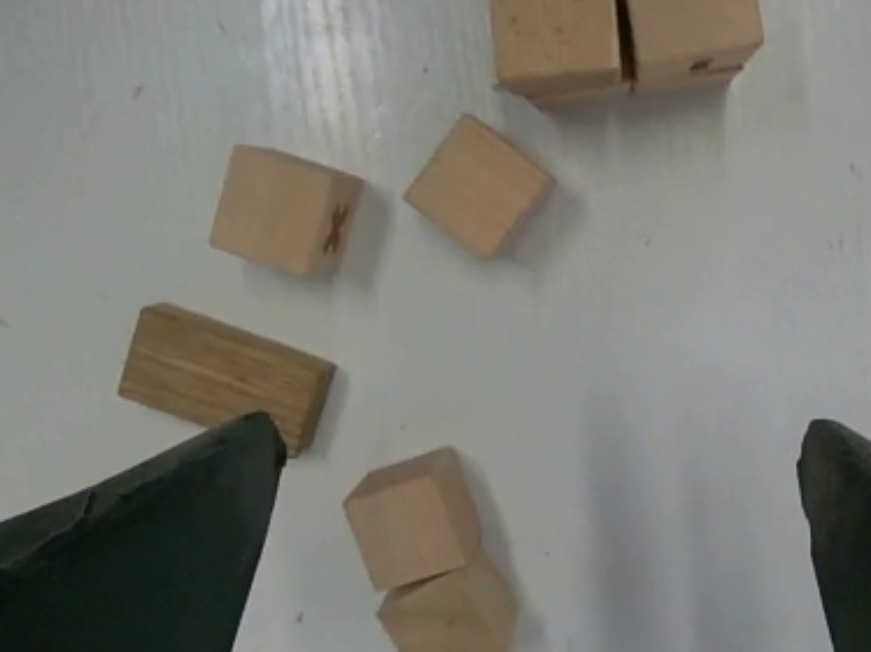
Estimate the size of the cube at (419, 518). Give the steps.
Actual span ≈ 3.6 cm
Edge pixels: (358, 540), (472, 500)
Apparent span = √((472 − 358)² + (540 − 500)²) = 121 px
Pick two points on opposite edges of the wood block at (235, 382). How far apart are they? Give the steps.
Actual span ≈ 6.1 cm
Edge pixels: (131, 347), (319, 410)
Apparent span = √((319 − 131)² + (410 − 347)²) = 198 px
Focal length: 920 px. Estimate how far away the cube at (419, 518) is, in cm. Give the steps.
Distance = focal length × actual span ÷ apparent span = 920 × 3.6 ÷ 121 = 27.4 cm
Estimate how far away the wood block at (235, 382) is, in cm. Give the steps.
Distance = focal length × actual span ÷ apparent span = 920 × 6.1 ÷ 198 = 28.3 cm
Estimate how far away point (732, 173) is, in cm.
27.7
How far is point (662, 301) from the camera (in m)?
0.283
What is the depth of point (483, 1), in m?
0.274
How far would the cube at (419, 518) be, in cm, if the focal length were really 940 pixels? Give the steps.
Distance = focal length × actual span ÷ apparent span = 940 × 3.6 ÷ 121 = 28.0 cm
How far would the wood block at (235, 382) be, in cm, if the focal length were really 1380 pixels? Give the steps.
Distance = focal length × actual span ÷ apparent span = 1380 × 6.1 ÷ 198 = 42.5 cm
